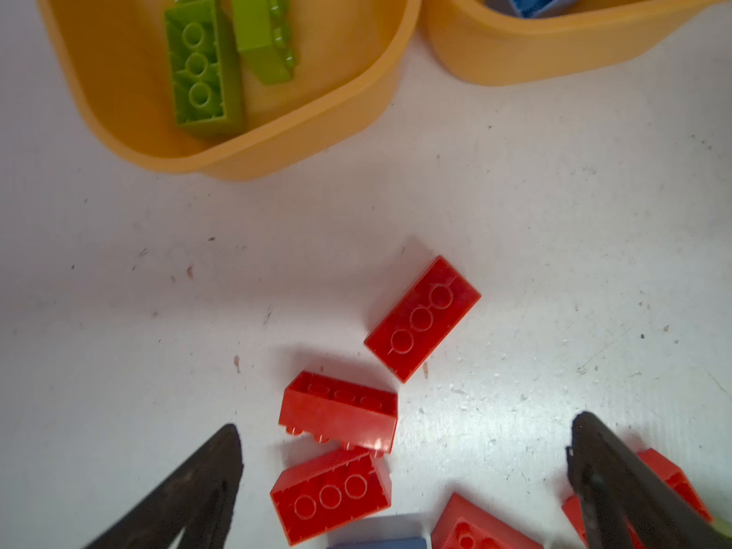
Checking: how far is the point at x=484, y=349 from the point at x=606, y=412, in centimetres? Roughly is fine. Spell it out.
eight centimetres

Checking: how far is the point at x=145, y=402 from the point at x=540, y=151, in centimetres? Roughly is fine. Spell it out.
thirty centimetres

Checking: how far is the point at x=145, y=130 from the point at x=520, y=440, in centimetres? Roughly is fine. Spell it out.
twenty-seven centimetres

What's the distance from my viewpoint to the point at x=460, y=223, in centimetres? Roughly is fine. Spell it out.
nineteen centimetres

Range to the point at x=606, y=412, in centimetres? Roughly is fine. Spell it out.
eighteen centimetres

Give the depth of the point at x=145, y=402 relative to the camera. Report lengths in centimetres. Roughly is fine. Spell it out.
twenty-two centimetres

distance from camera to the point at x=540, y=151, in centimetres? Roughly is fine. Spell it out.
eighteen centimetres

